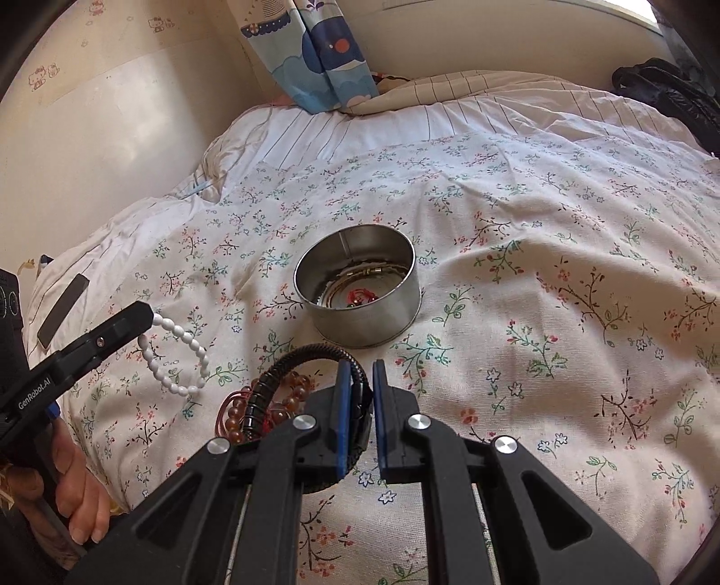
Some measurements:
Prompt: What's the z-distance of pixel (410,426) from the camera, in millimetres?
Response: 77 mm

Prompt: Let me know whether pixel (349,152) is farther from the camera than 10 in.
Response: Yes

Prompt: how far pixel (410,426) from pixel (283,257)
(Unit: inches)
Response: 11.2 in

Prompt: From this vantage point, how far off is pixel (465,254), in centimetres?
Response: 22.6 cm

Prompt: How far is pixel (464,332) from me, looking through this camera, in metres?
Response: 0.191 m

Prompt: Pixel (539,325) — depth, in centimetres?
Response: 15.7 cm

